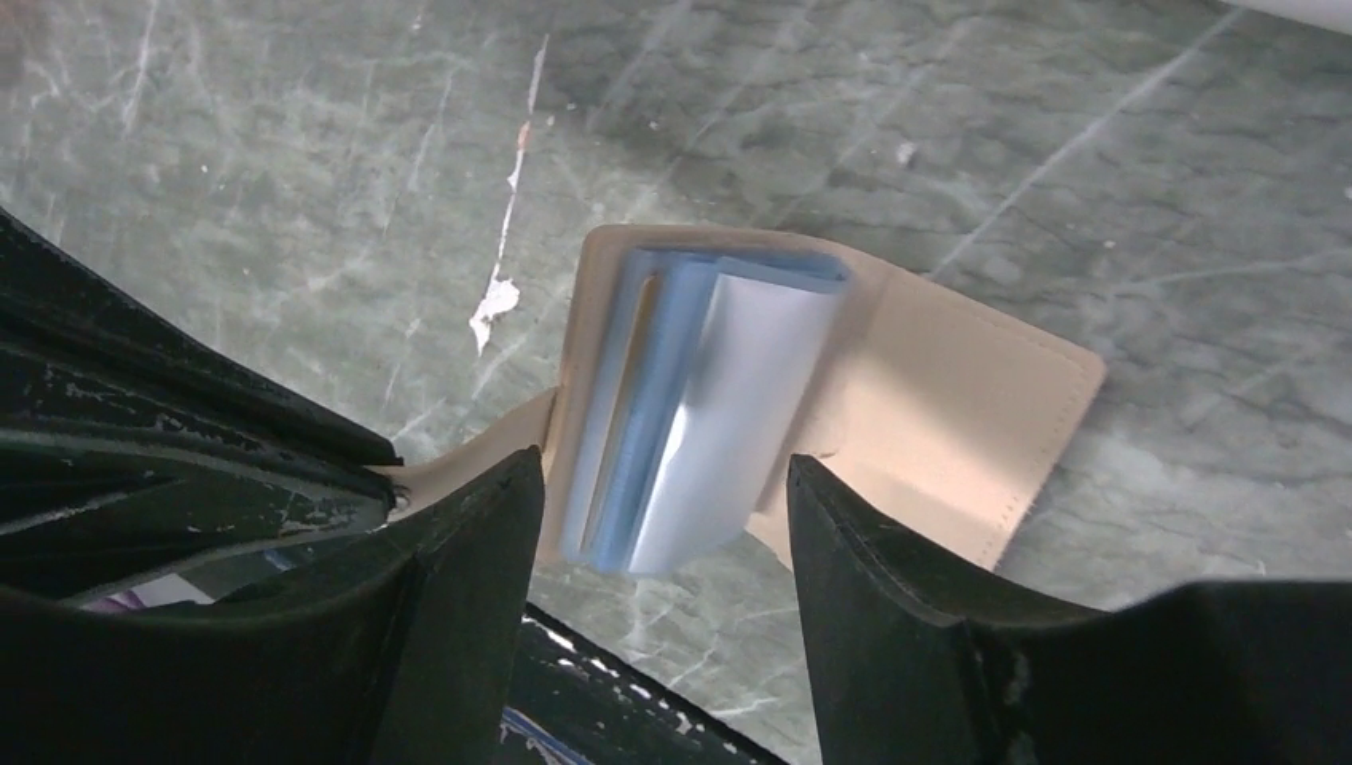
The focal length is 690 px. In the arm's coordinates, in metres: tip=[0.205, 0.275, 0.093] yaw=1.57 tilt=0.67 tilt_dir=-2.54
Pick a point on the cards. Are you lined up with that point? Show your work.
Cards: at (735, 415)
Spot straight below the gripper: (712, 420)
Error right in the picture ≈ 0.002 m
Error up in the picture ≈ -0.002 m
Picture right, in the arm's axes = (cos(yaw), sin(yaw)) = (cos(1.57), sin(1.57)) = (0.001, 1.000)
Picture up, in the arm's axes = (-sin(yaw), cos(yaw)) = (-1.000, 0.001)
Move = error right × picture right + error up × picture up = 0.002 × (0.001, 1.000) + (-0.002) × (-1.000, 0.001) = (0.002, 0.002) m
Target = tip + move = (0.205, 0.275) + (0.002, 0.002) = (0.207, 0.277) m
Length of the move = √(0.002² + 0.002²) = 0.003 m
Lined up (within 0.02 m)? 0.003 < 0.02, so yes
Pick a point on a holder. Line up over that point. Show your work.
Holder: at (957, 407)
Spot straight below the gripper: (712, 420)
Error right in the picture ≈ 0.054 m
Error up in the picture ≈ -0.008 m
Picture right, in the arm's axes = (cos(yaw), sin(yaw)) = (cos(1.57), sin(1.57)) = (0.001, 1.000)
Picture up, in the arm's axes = (-sin(yaw), cos(yaw)) = (-1.000, 0.001)
Move = error right × picture right + error up × picture up = 0.054 × (0.001, 1.000) + (-0.008) × (-1.000, 0.001) = (0.008, 0.054) m
Target = tip + move = (0.205, 0.275) + (0.008, 0.054) = (0.213, 0.329) m
Length of the move = √(0.008² + 0.054²) = 0.055 m
Already lined up (within 0.02 m)? 0.055 ≥ 0.02, so no
